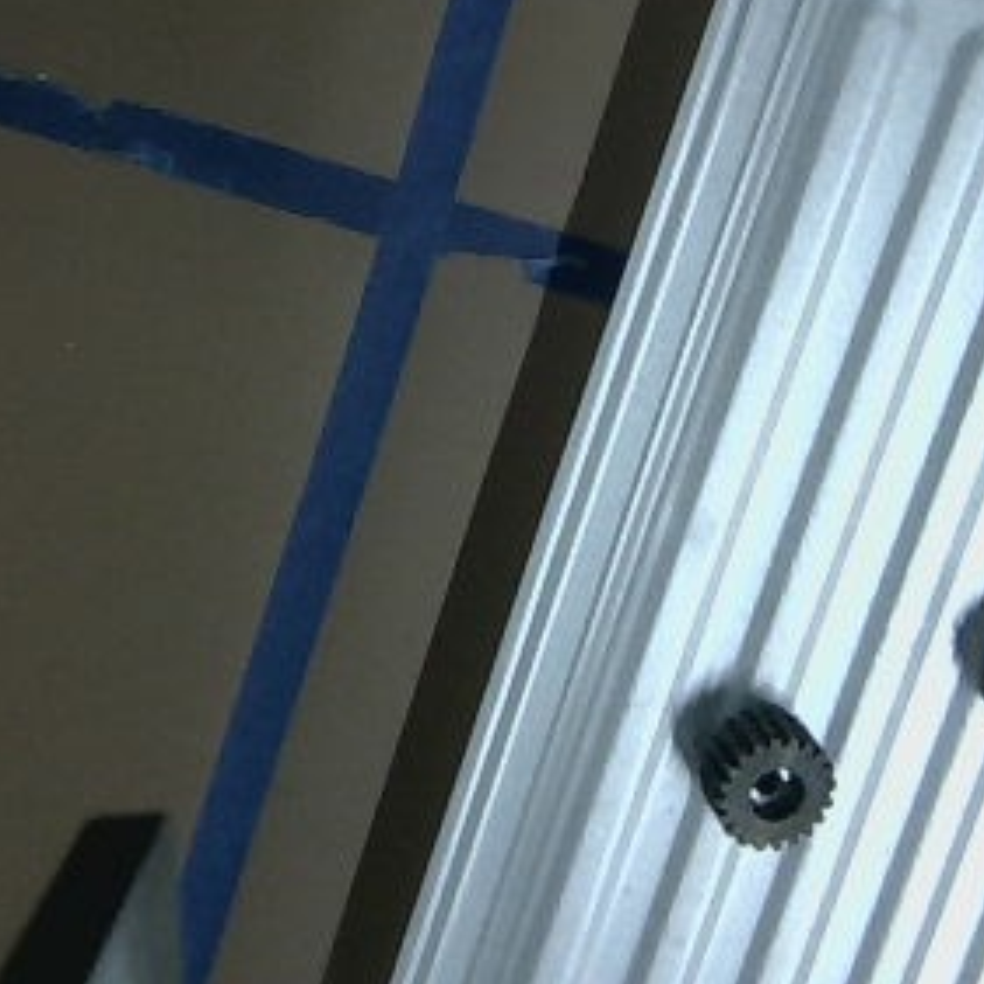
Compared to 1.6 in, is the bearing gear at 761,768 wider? Nope
